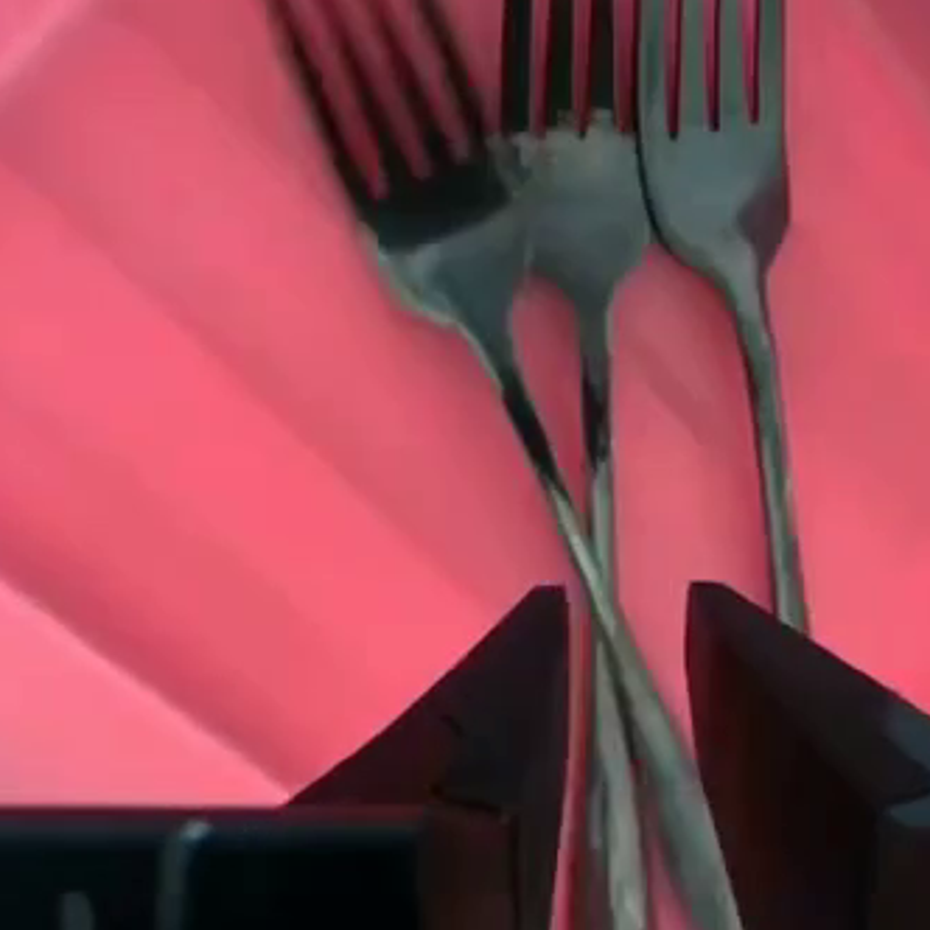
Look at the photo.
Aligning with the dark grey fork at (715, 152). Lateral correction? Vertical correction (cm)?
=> Right: 1.6 centimeters, up: 5.1 centimeters.
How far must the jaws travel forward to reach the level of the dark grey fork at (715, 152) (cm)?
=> 6.1 centimeters.
